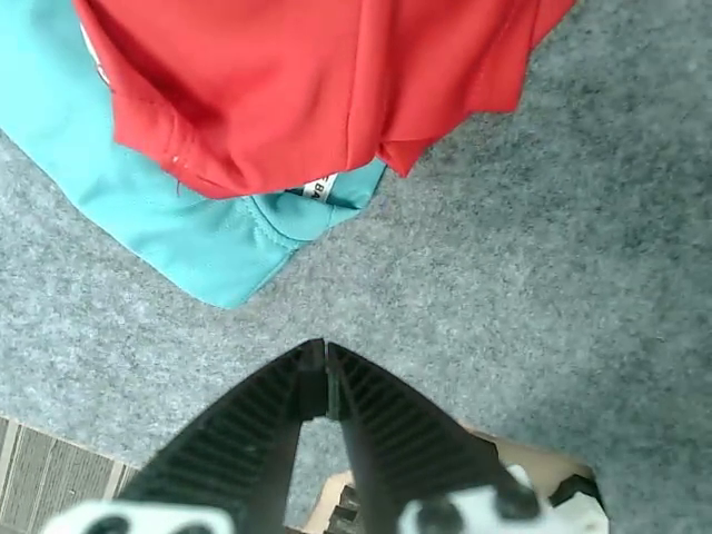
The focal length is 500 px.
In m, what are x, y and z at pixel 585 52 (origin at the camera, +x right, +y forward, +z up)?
(0.088, 0.190, 0.081)

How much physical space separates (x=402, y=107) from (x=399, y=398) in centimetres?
9.8

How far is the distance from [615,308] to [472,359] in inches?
2.53

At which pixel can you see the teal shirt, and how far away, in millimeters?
(168, 213), 184 millimeters

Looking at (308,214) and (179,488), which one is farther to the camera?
(308,214)

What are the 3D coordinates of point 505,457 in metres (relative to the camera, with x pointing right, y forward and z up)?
(0.072, 0.241, -0.090)

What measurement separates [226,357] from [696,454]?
0.22 m

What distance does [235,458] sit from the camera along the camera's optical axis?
0.09m

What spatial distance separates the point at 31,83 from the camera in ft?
0.54

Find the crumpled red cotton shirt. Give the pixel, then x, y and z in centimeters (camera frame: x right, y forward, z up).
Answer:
(313,78), at (-1.1, 13.4, 5.1)

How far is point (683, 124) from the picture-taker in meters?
0.20

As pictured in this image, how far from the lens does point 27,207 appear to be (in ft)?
0.72

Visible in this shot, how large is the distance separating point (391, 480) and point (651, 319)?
0.18 metres

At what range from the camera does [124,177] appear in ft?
0.58

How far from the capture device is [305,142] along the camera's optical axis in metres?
0.14

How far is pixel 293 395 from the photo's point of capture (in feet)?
0.36

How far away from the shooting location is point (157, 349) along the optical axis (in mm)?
234

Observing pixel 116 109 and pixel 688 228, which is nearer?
pixel 116 109

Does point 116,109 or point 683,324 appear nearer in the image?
point 116,109
